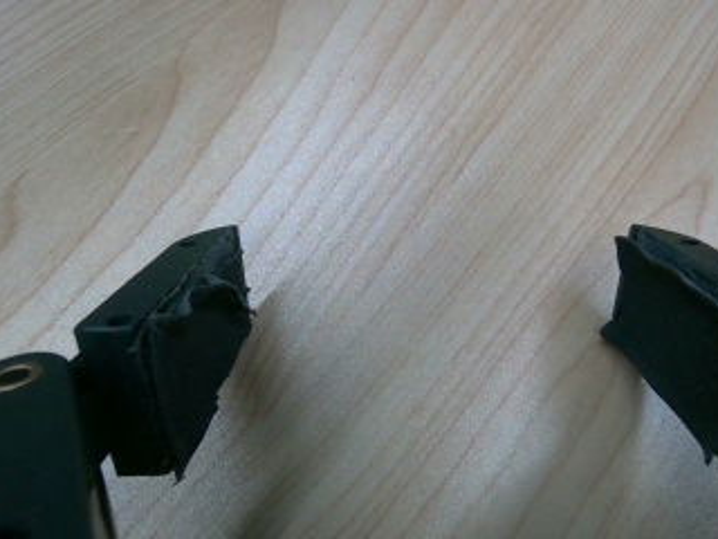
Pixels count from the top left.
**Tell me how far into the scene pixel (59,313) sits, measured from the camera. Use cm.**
Around 11 cm.

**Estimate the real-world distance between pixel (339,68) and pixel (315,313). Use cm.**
I get 7 cm.

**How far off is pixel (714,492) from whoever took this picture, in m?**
Its depth is about 0.08 m.

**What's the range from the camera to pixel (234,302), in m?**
Depth: 0.09 m.

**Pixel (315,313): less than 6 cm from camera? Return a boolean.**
false

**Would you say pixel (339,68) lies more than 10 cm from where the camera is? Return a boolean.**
true

